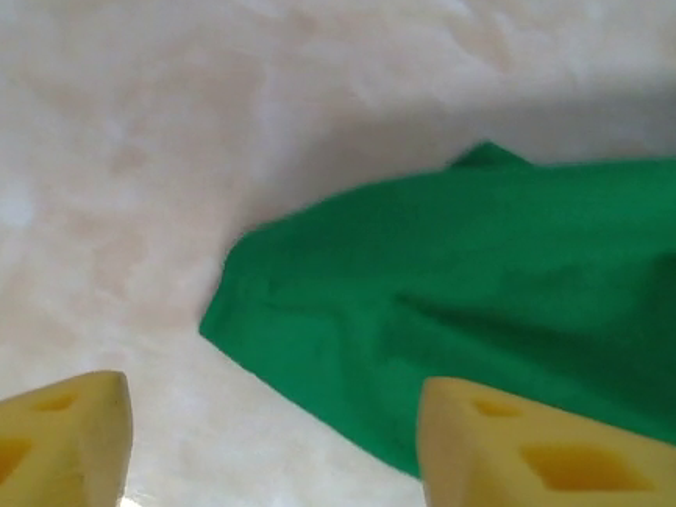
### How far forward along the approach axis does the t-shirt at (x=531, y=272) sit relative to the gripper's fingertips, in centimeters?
8.5 centimeters along the approach axis.

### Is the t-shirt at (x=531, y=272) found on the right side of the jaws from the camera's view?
Yes

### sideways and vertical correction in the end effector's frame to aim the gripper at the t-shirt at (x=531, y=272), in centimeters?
Go 7.7 centimeters to the right and 3.4 centimeters down.

